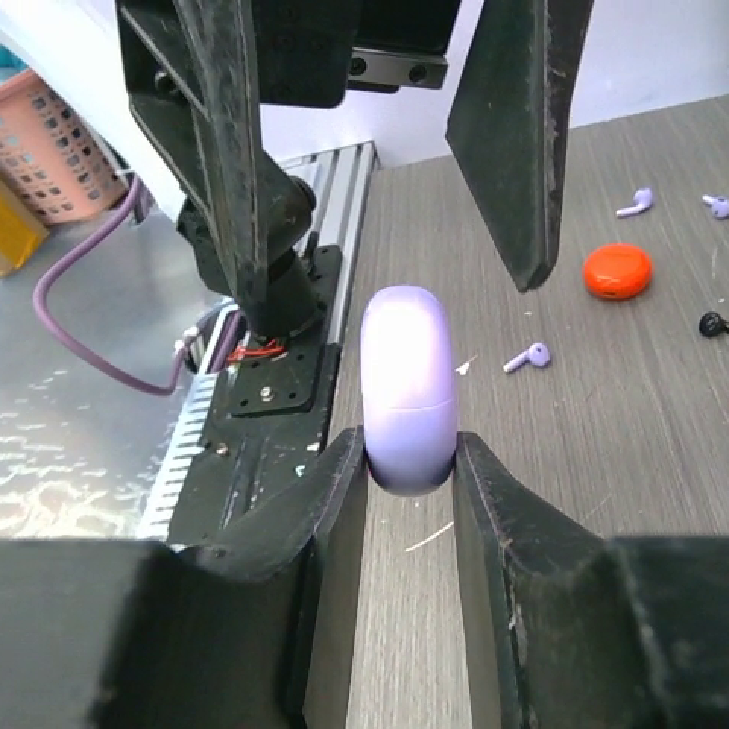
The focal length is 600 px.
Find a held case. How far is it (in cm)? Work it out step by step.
Position in the image: (407, 388)
Endpoints: (401, 284), (415, 493)
Apparent size = √((415 − 401)² + (493 − 284)²) = 209 px
Real size ≈ 4.5 cm
Distance from the camera = focal length × real size / apparent size = 600 × 4.5 / 209 = 12.9 cm
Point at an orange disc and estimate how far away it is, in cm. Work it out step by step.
Position in the image: (617, 274)
Endpoints: (583, 271), (652, 271)
Apparent size = 652 − 583 = 69 px
Real size ≈ 4.8 cm
Distance from the camera = focal length × real size / apparent size = 600 × 4.8 / 69 = 41.7 cm
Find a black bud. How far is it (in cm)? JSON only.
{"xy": [720, 324], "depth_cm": 39.5}
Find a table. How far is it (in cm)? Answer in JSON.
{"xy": [624, 501], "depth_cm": 33.8}
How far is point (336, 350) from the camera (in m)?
0.483
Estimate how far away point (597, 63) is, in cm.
63.2
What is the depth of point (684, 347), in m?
0.399
